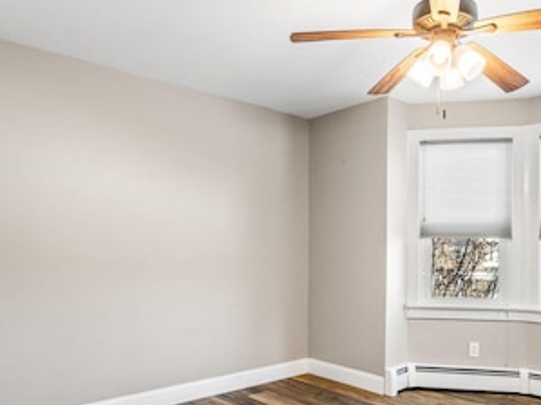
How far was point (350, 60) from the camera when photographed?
335cm

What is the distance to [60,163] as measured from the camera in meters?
3.67

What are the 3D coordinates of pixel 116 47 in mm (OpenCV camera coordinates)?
(-937, -987, 3551)

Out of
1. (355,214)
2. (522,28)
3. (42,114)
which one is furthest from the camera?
(355,214)

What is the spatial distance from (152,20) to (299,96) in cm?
147

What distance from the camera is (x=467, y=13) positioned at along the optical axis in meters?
2.04

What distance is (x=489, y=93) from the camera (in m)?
3.74

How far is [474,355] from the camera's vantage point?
3.74 m

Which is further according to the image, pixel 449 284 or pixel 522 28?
pixel 449 284

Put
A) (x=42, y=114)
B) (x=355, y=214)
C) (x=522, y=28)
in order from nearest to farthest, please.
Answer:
(x=522, y=28) → (x=42, y=114) → (x=355, y=214)

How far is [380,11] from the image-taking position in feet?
8.74

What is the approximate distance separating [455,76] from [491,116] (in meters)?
2.12

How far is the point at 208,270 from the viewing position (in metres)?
4.21

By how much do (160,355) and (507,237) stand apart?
3.02 metres

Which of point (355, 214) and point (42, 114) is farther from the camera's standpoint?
point (355, 214)

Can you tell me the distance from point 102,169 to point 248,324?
1.75 m

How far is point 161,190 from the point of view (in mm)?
4037

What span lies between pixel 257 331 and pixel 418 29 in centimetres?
311

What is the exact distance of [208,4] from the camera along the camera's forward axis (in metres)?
2.84

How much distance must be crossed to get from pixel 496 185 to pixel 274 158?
208 centimetres

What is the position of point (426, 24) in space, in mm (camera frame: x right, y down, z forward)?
(709, -789, 2097)

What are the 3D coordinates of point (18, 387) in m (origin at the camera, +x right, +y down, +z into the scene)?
(-1.56, 1.22, 3.37)
